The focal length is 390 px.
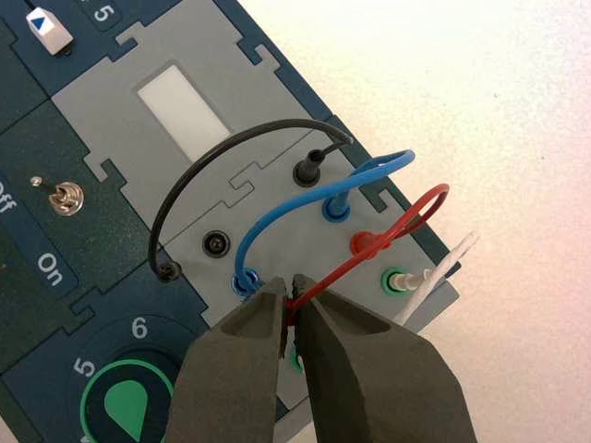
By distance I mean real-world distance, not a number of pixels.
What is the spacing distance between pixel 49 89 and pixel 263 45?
0.374 feet

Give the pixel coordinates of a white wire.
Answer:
[436,272]

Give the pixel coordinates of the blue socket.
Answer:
(246, 282)

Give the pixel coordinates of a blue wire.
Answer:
(295, 198)

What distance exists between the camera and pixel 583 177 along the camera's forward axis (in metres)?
0.300

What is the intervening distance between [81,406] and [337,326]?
0.430 feet

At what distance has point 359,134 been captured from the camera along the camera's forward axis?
0.292 metres

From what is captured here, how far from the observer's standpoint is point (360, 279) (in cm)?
19.3

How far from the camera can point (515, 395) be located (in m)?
0.279

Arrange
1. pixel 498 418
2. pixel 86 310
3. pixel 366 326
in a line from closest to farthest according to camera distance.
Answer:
pixel 366 326 < pixel 86 310 < pixel 498 418

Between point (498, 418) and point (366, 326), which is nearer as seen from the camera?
point (366, 326)

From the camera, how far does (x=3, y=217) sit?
185 mm

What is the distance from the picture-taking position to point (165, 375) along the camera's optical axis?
0.164 m

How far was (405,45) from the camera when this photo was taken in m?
0.302

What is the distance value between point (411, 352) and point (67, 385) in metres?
0.172

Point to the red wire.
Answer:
[423, 209]

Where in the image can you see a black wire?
(191, 175)

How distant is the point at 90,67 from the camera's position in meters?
0.197

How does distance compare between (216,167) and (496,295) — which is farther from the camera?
(496,295)

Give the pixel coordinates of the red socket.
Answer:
[363, 244]

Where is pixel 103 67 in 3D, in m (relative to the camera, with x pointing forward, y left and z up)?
(0.197, 0.100, 0.080)

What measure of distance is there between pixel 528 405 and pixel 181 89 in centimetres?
30.2

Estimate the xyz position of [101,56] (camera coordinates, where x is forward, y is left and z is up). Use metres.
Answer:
(0.198, 0.102, 0.087)
